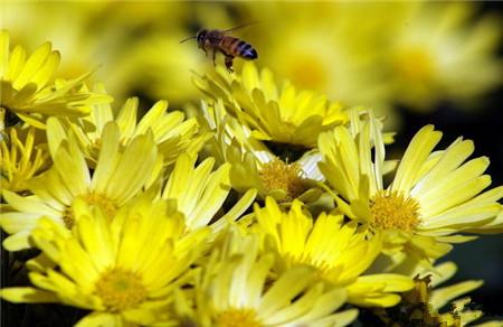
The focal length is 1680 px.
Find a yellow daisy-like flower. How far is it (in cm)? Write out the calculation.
Position in the image: (130, 128)
Endpoints: (53, 129), (209, 134)
Size in pixels = √((209 - 53)² + (134 - 129)²) = 156 px
Actual size ≈ 3.4 cm
Distance from the camera = focal length × actual size / size in pixels = 1680 × 3.4 / 156 = 36.6 cm
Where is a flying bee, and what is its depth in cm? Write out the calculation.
Position in the image: (224, 45)
Endpoints: (181, 40), (256, 54)
Size in pixels = √((256 - 181)² + (54 - 40)²) = 76 px
Actual size ≈ 2.0 cm
Distance from the camera = focal length × actual size / size in pixels = 1680 × 2.0 / 76 = 44.2 cm
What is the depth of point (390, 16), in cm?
57.5
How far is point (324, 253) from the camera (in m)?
0.327
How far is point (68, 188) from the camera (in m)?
0.332
